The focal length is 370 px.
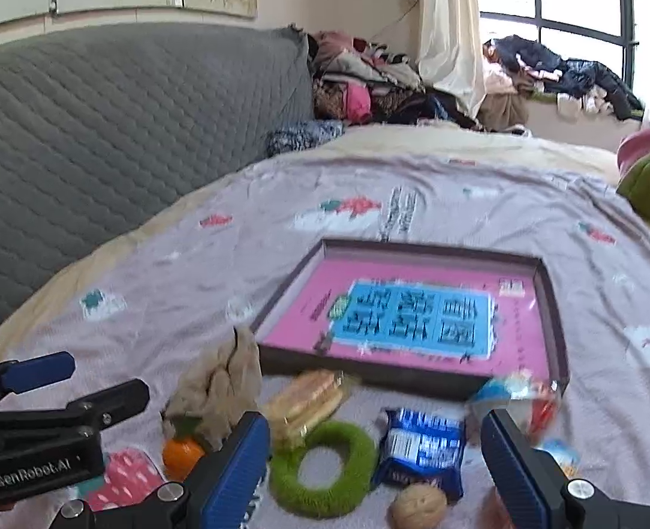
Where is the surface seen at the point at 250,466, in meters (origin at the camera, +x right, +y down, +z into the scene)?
(-0.024, 0.058, 0.096)

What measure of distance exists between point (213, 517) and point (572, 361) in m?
0.35

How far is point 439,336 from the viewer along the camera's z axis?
0.35 metres

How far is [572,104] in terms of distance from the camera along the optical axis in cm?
208.1

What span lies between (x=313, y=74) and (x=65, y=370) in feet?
6.42

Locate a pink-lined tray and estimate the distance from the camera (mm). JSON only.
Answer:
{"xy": [551, 313], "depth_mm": 328}

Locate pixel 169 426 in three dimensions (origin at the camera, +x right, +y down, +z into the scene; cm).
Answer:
(-13.2, 12.5, 26.2)

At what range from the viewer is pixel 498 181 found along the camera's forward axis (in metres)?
0.75

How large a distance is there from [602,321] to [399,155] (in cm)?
73.4

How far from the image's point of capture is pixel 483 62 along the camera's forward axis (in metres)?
2.13

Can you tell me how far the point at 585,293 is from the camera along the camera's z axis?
0.38 m

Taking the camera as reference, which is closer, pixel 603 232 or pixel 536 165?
pixel 603 232

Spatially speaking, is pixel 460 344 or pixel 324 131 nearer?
pixel 460 344

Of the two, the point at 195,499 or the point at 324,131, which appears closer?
the point at 195,499

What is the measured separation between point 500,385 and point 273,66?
1.58 meters

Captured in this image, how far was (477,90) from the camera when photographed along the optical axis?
2.13 meters

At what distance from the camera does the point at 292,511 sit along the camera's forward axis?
201 millimetres

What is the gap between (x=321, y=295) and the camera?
1.448 feet
